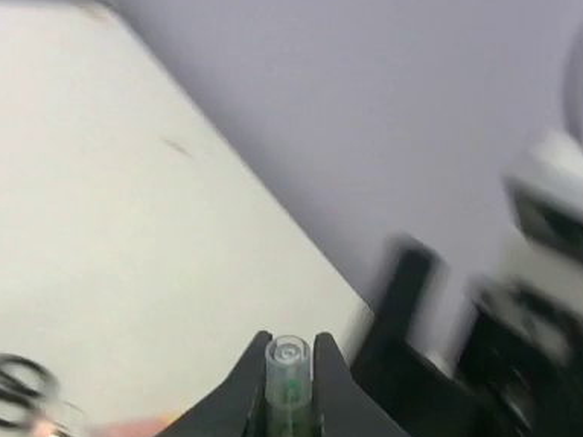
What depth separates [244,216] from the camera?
77.5cm

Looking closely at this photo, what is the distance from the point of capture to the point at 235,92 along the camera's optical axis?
0.921 m

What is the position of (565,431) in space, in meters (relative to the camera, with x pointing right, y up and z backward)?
(0.108, -0.084, -0.221)

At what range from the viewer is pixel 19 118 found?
25.28 inches

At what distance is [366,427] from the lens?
8.7 cm

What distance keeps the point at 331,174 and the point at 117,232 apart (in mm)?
346

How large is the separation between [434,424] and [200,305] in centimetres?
41.0

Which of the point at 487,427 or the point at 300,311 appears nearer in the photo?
the point at 487,427

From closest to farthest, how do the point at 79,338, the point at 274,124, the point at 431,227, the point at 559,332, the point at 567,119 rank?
1. the point at 559,332
2. the point at 79,338
3. the point at 567,119
4. the point at 431,227
5. the point at 274,124

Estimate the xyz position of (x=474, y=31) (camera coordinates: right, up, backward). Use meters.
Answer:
(0.220, 0.224, -0.726)

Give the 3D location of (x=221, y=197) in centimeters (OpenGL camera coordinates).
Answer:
(-8.9, 2.6, -77.1)

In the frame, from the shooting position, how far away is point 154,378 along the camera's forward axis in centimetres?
53.2

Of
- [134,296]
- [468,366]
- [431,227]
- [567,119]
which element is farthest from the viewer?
[431,227]

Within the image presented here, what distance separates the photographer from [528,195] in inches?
8.51

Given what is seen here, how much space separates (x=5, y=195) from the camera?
56.5 centimetres

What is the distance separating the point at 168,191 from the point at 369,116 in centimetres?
29.1

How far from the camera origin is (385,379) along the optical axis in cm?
24.9

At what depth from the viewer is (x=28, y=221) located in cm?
56.3

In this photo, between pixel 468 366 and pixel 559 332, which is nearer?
pixel 559 332

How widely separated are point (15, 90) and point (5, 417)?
37.5 centimetres

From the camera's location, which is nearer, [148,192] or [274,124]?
[148,192]

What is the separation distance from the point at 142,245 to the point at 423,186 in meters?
0.378

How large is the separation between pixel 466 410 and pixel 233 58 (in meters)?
0.751
